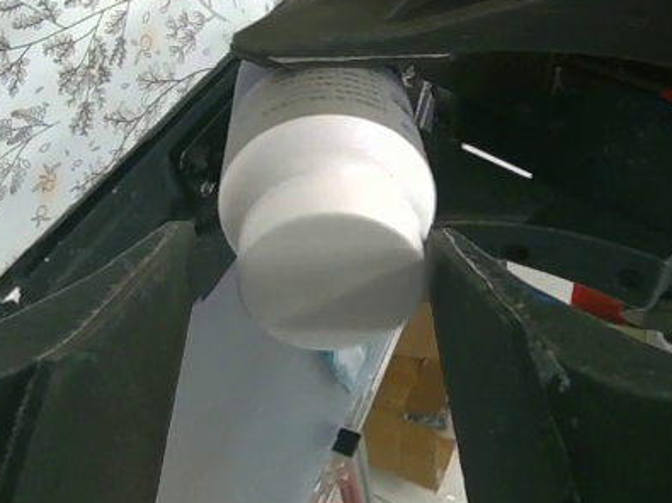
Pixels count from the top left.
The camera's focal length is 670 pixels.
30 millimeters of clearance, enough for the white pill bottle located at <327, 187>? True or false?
False.

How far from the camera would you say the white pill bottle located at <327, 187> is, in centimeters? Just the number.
12.9

